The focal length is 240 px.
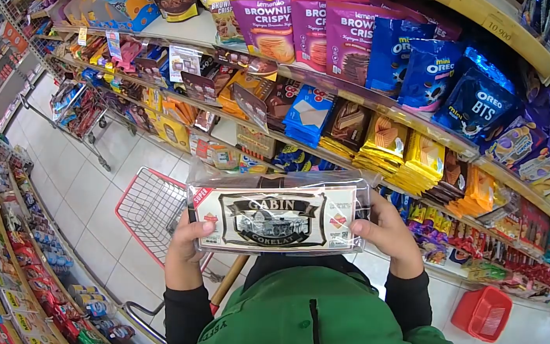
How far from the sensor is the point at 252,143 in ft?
2.70

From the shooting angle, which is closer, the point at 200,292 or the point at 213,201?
the point at 213,201

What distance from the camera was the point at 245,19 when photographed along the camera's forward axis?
0.34m

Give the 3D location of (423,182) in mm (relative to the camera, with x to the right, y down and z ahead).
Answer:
(330, 29, 461)

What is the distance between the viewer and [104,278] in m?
1.04

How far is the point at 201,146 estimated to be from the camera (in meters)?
1.11

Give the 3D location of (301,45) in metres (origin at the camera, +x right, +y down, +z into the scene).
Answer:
(0.051, -0.223, 0.385)

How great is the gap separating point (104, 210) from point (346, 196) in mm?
1518

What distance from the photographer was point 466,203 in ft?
1.41

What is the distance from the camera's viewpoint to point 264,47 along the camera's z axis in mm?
397

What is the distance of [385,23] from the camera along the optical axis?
0.28 metres

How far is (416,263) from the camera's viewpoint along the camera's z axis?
26.0 centimetres

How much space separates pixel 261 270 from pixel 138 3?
0.73 metres

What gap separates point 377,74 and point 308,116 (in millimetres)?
210

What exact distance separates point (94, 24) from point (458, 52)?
102.0 centimetres

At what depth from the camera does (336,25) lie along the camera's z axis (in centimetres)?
30.9

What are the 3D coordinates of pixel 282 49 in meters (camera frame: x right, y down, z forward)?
(0.016, -0.218, 0.392)

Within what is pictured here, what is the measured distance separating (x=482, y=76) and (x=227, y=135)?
2.803 ft

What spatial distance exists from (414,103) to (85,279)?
1.59m
